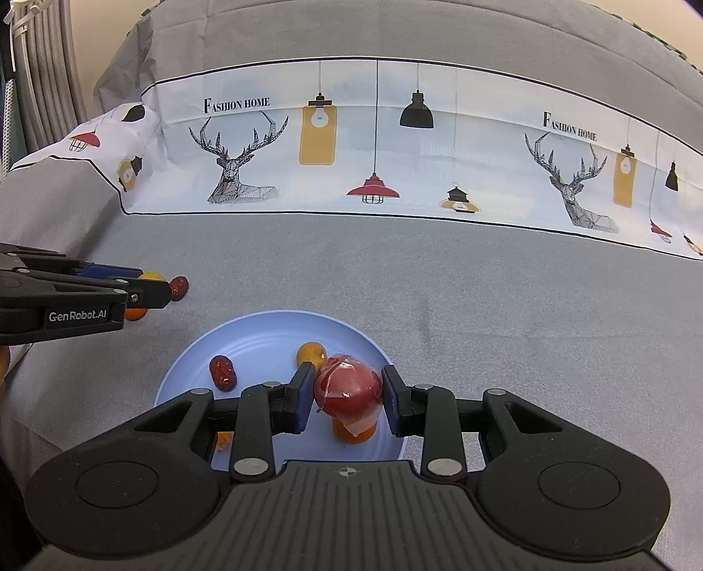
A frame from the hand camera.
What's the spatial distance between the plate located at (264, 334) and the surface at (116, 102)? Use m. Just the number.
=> 0.771
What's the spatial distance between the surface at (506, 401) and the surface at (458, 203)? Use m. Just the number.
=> 0.460
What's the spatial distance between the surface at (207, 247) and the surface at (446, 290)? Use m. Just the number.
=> 0.314
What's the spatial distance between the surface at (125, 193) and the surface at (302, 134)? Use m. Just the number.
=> 0.337
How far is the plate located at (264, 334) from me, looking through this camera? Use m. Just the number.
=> 0.298
